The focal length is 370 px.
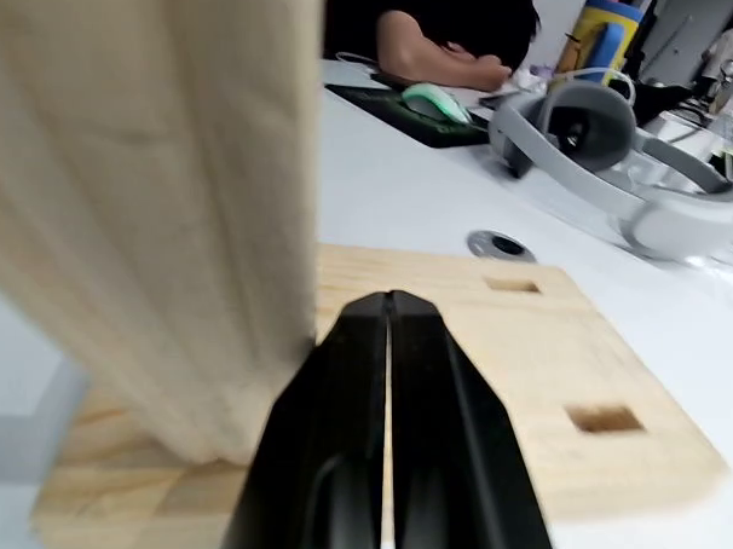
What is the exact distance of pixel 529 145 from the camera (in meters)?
0.42

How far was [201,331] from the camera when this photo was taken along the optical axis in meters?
0.07

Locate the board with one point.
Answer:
(530, 383)

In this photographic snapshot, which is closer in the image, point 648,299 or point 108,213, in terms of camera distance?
point 108,213

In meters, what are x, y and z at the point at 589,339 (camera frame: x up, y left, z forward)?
(-0.035, -0.121, 0.194)

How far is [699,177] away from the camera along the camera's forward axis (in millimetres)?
425

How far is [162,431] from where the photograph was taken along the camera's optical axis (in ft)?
0.31

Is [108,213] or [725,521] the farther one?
[725,521]

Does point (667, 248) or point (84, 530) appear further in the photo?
point (667, 248)

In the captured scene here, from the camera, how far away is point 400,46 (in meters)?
0.79

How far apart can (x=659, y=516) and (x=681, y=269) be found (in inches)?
12.10

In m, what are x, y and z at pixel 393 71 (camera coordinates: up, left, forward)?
(0.435, -0.059, 0.809)

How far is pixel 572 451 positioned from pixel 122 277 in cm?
15.7

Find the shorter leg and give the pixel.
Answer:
[156,201]

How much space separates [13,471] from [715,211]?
479mm

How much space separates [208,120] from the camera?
50mm

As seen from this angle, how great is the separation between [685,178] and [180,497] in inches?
23.79

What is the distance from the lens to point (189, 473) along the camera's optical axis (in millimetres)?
108

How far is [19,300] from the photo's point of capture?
0.200 feet
